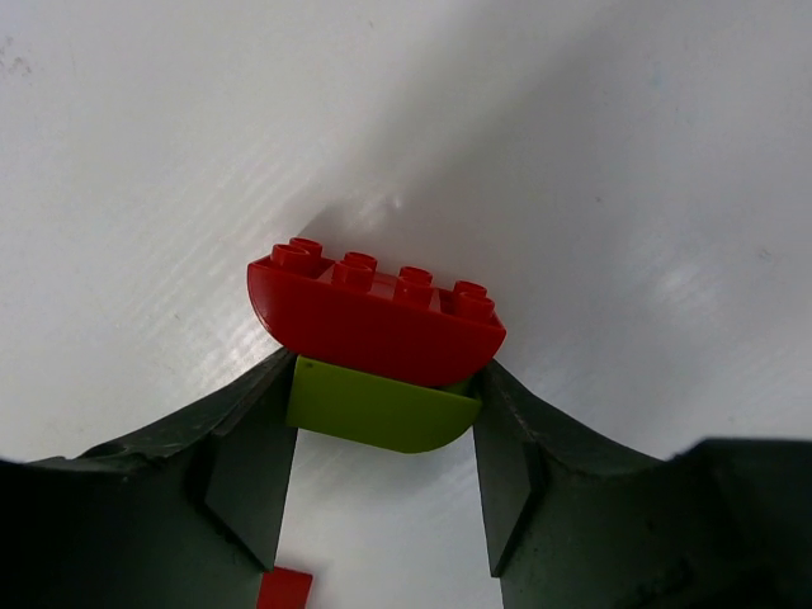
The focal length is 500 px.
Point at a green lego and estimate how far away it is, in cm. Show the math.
Location: (343, 402)
Opposite edges: (291, 395), (473, 423)
Apparent span = √((473 − 291)² + (423 − 395)²) = 184 px
True span ≈ 4.5 cm
Distance from the camera = focal length × true span ÷ apparent span = 500 × 4.5 ÷ 184 = 12.2 cm
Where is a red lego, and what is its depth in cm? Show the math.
Location: (345, 314)
Opposite edges: (248, 282), (498, 348)
Apparent span = √((498 − 248)² + (348 − 282)²) = 259 px
True span ≈ 6.0 cm
Distance from the camera = focal length × true span ÷ apparent span = 500 × 6.0 ÷ 259 = 11.6 cm
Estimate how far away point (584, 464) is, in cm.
6.7
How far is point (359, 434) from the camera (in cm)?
12.5
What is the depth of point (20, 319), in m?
0.154
